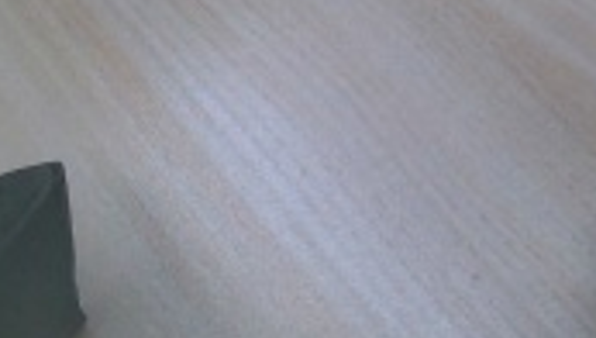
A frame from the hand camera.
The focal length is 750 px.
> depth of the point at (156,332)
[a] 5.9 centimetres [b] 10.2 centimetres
b
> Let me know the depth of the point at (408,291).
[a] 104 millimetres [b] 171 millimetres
a
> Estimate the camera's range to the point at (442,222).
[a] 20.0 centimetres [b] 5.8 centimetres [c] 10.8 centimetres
c
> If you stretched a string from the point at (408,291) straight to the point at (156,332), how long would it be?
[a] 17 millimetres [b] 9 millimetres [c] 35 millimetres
c
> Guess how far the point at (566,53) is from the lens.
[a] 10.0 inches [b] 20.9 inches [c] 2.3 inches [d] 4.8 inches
d
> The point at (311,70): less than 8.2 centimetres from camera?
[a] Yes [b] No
b
